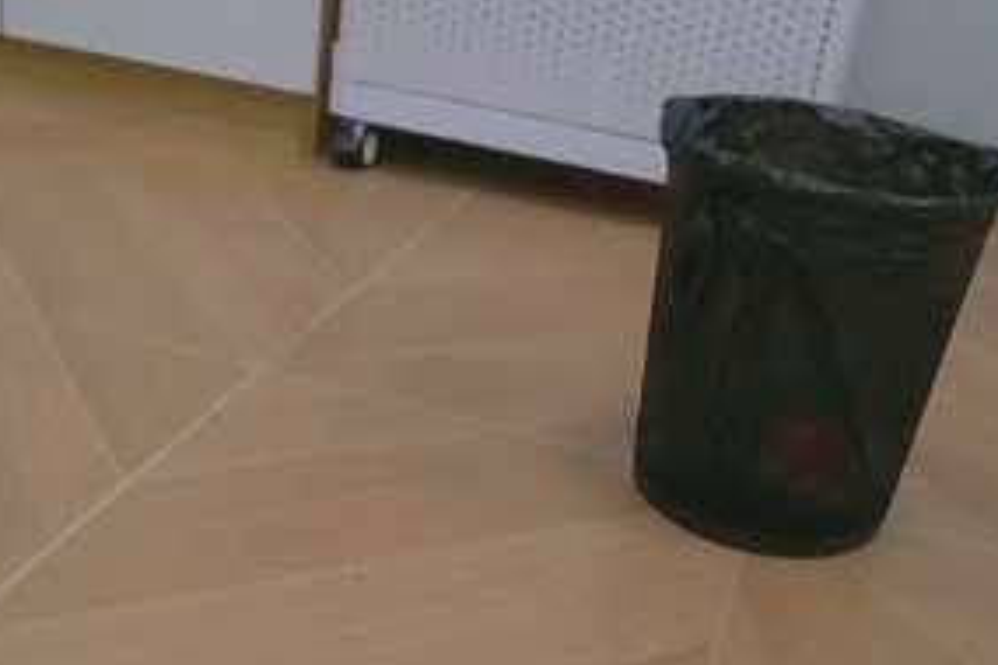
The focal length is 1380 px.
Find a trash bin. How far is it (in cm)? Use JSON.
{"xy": [828, 229], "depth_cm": 82.0}
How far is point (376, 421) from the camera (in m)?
1.04
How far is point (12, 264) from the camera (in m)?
1.22
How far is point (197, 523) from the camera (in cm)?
87.9
